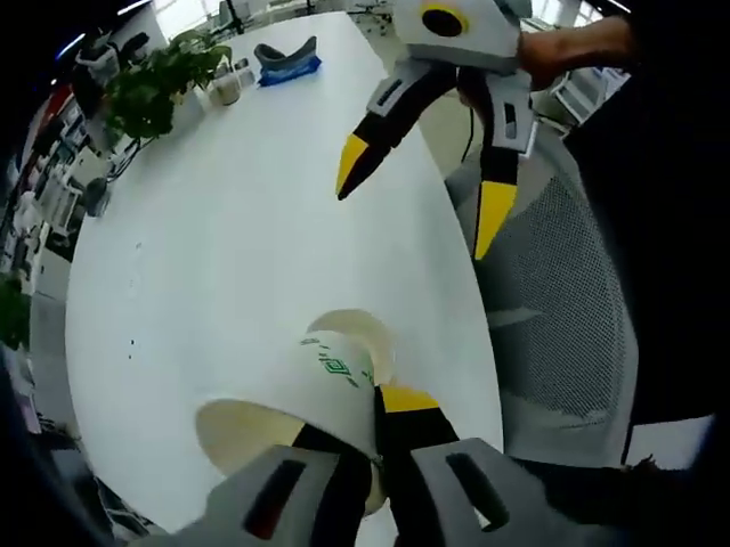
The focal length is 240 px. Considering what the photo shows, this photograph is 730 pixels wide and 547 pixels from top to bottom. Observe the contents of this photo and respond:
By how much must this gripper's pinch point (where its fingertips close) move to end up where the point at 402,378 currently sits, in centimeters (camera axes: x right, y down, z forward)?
(3.9, 7.4, 13.5)

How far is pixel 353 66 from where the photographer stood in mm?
470

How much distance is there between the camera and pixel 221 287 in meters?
0.293

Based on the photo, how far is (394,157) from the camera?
1.163ft

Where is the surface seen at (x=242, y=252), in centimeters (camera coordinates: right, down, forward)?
(-18.2, -2.8, 30.8)

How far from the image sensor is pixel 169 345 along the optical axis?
26.5cm

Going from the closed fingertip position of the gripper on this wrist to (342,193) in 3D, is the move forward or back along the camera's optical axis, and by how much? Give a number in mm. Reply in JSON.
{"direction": "forward", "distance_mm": 45}

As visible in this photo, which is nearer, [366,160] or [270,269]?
[366,160]

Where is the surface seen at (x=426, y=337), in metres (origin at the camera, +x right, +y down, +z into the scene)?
(0.066, 0.078, 0.273)

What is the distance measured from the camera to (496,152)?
0.365 feet

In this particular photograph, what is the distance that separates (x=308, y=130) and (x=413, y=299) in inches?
13.82

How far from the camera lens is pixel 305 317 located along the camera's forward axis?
28.2 centimetres

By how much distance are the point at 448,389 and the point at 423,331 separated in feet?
0.263

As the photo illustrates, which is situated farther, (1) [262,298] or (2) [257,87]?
(2) [257,87]

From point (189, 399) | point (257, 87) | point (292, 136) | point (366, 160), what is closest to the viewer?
point (366, 160)

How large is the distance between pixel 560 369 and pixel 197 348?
48.2 cm

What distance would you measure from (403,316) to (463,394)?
127mm

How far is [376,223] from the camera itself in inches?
12.51

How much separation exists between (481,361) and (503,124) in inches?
10.28

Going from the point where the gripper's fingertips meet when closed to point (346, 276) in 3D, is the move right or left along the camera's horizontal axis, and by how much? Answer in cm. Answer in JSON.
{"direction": "left", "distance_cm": 2.7}

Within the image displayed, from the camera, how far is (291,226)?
31.9 centimetres

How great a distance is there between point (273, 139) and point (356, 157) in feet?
1.080

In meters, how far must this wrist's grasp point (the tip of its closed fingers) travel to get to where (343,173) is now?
0.128

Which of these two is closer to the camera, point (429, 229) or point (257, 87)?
point (429, 229)

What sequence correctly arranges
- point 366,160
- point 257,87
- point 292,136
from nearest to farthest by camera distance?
point 366,160, point 292,136, point 257,87

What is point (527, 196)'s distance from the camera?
10.08 inches

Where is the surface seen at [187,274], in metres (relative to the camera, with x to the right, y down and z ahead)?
(-0.287, 0.003, 0.300)
